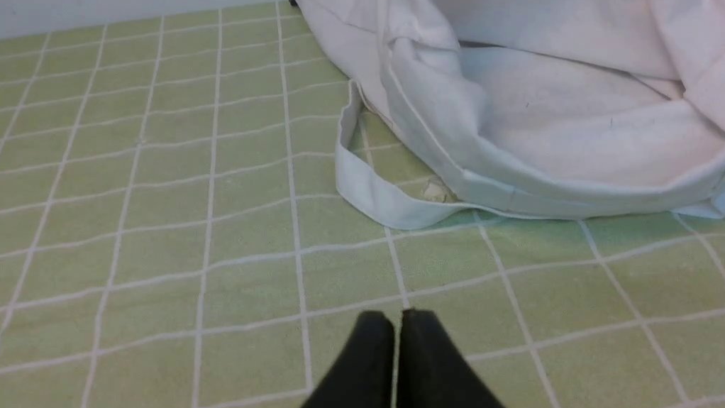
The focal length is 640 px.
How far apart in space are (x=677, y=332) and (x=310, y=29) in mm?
335

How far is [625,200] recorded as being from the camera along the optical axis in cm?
27.4

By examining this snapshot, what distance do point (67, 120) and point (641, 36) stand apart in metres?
0.371

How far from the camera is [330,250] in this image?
32.1cm

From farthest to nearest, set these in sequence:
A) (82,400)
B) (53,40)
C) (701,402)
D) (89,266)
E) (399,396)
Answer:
1. (53,40)
2. (89,266)
3. (82,400)
4. (701,402)
5. (399,396)

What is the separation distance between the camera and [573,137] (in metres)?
0.359

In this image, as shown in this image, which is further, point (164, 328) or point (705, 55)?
point (705, 55)

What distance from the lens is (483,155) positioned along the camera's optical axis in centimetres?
27.2

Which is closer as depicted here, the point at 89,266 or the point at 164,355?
the point at 164,355

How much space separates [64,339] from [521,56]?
322mm

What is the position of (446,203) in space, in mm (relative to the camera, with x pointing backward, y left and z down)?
(-332, -44, 0)

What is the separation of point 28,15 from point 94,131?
0.590 feet

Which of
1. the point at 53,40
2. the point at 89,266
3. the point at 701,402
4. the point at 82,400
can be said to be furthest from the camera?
the point at 53,40

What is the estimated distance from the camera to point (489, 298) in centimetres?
28.8

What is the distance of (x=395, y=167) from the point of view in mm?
364

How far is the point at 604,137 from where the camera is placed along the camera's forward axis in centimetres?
35.6

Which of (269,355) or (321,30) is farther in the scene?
(321,30)

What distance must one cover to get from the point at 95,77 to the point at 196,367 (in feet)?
0.939

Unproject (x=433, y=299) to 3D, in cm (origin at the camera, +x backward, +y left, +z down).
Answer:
(-29.2, -3.2, 4.4)

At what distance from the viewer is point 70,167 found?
0.397 m

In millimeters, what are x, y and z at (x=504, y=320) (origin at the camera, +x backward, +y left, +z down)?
(-280, -62, 51)

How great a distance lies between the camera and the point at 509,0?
1.323 ft

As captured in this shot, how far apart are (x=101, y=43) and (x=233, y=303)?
314 millimetres
